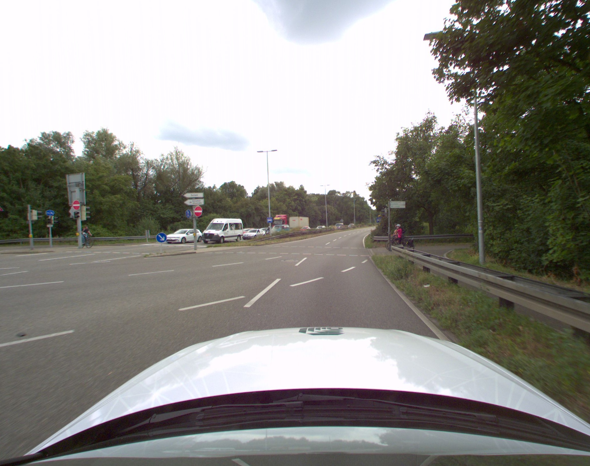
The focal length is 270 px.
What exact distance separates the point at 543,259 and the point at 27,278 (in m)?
16.5

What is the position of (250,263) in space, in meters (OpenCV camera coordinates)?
(-1.92, 1.31, 12.17)

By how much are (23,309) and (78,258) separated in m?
12.2

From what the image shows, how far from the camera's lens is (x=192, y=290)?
6.88m

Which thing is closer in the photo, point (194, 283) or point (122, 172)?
point (194, 283)

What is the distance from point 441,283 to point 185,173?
5796 cm

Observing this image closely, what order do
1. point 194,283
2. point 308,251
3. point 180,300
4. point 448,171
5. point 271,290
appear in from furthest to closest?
point 308,251, point 448,171, point 194,283, point 271,290, point 180,300

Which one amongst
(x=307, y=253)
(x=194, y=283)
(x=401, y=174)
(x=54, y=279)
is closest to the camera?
(x=194, y=283)

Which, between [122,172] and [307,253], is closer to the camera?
[307,253]

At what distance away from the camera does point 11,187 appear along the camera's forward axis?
1263 inches

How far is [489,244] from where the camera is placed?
1051cm

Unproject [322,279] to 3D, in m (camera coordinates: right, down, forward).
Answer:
(0.88, 1.39, 8.06)

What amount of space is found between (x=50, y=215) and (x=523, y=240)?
39.1m

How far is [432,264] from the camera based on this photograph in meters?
6.70

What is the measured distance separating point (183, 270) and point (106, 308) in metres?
4.84

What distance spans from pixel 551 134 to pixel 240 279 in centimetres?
861

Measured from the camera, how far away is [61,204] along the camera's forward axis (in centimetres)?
3571

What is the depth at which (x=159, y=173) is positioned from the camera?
2029 inches

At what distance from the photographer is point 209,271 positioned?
9717 millimetres

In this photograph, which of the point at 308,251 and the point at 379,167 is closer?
the point at 308,251

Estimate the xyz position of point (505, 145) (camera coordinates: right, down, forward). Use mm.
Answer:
(5844, -2380, 6887)

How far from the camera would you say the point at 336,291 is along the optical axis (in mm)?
6589

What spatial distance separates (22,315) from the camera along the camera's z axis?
5.18m
